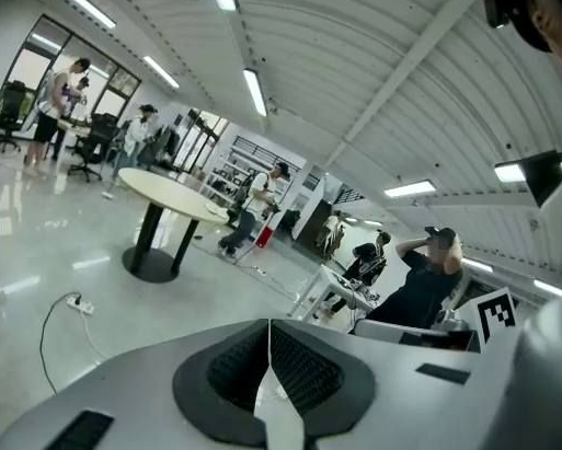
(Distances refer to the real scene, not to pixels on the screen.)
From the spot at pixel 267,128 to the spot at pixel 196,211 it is 4.2 meters.
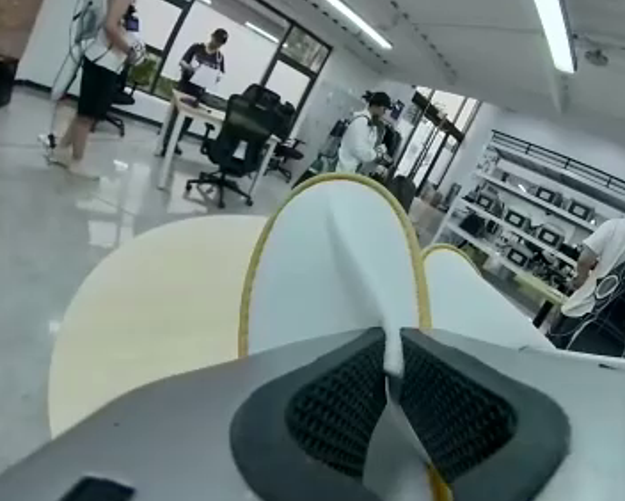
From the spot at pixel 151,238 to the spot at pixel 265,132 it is 2.1 meters.
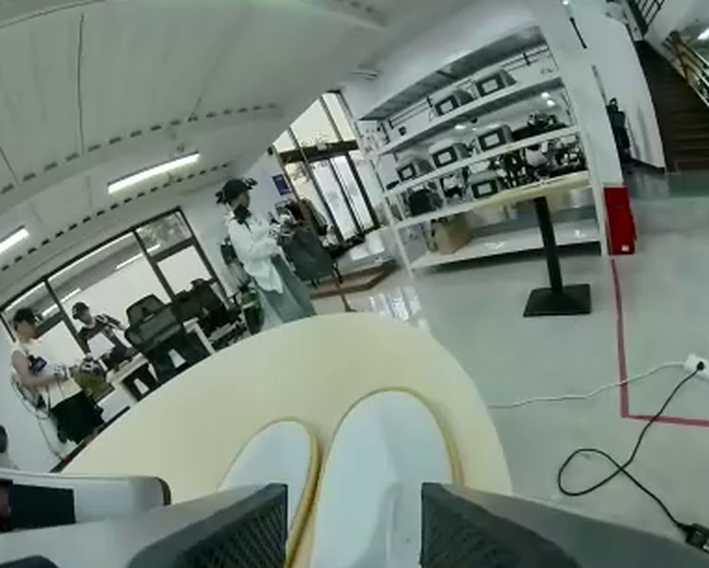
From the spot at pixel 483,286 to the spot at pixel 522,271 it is 0.4 meters.
